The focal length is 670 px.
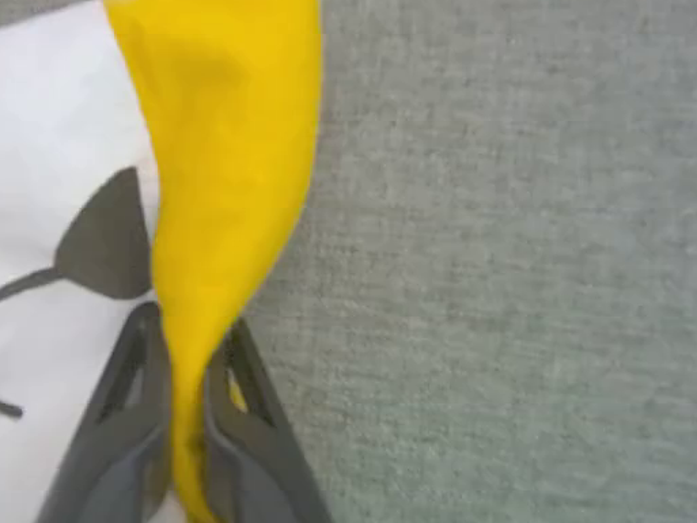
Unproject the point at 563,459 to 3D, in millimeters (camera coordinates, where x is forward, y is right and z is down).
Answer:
(110, 30, 29)

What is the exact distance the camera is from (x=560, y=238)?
0.113 m

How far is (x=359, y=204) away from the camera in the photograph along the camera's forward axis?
0.112 metres

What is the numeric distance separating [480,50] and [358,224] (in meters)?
0.034

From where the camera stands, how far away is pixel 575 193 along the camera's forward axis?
114 millimetres

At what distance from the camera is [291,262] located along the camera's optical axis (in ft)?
0.362

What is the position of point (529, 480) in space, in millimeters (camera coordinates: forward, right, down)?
(109, 25, 32)

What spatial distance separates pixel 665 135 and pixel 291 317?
0.062 metres

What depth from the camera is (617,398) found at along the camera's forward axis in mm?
111

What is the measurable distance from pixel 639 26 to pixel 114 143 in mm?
83

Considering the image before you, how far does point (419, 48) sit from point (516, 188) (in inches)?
1.07

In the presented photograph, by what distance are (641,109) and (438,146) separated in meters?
0.030

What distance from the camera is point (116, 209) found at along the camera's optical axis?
0.097 meters

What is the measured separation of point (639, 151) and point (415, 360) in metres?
0.046

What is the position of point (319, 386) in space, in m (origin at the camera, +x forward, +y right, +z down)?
(0.109, -0.004, 0.020)

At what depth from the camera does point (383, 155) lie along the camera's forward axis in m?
0.113

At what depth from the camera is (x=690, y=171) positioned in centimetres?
11.5

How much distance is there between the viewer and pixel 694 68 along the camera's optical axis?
0.387 feet
